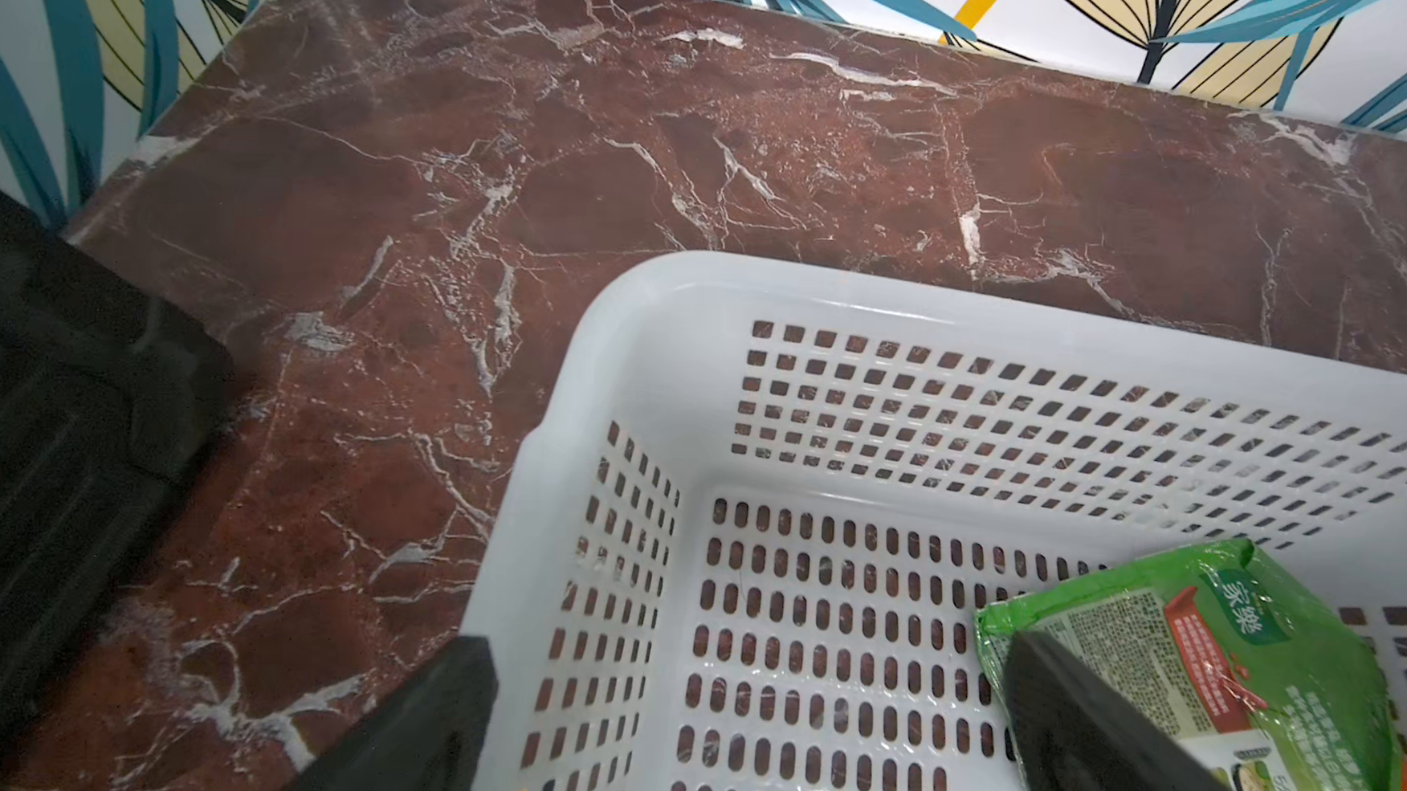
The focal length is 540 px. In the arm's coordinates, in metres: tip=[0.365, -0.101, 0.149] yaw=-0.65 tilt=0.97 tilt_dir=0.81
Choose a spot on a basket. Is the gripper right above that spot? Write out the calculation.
Basket: pixel (821, 457)
Spot straight below the gripper: (698, 659)
Offset right in the image ≈ 0.047 m
Offset up in the image ≈ 0.069 m
Image right, in the arm's axes = (cos(yaw), sin(yaw)) = (cos(-0.65), sin(-0.65)) = (0.796, -0.605)
Image up, in the arm's axes = (-sin(yaw), cos(yaw)) = (0.605, 0.796)
Move = offset right × image right + offset up × image up = 0.047 × (0.796, -0.605) + 0.069 × (0.605, 0.796) = (0.079, 0.026) m
New position = tip + move = (0.365, -0.101) + (0.079, 0.026) = (0.444, -0.075) m
Length of the move = √(0.079² + 0.026²) = 0.083 m
Lined up (within 0.02 m)? 0.083 ≥ 0.02, so no
